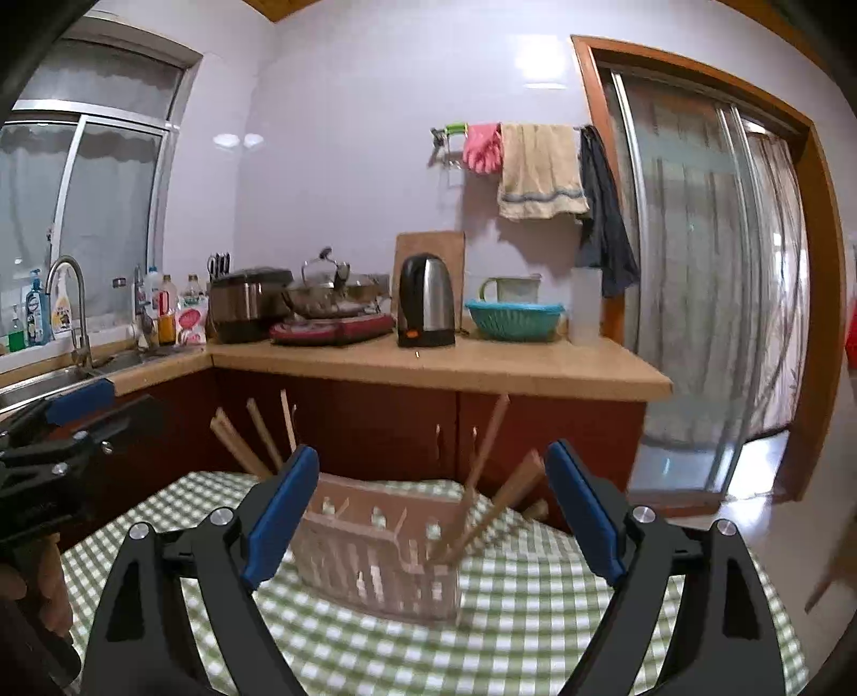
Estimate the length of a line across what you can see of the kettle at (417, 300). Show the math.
Real size ≈ 13.7 cm
Edge pixels: (398, 300), (453, 300)
Size in the image = 453 − 398 = 55 px
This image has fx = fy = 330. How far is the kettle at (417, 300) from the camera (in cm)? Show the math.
Depth = focal length × real size / size in the image = 330 × 13.7 / 55 = 82.2 cm
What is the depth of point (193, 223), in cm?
114.2
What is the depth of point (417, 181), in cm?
109.9
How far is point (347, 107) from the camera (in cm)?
109.8
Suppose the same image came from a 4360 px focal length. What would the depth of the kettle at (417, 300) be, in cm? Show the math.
Depth = focal length × real size / size in the image = 4360 × 13.7 / 55 = 1086.0 cm
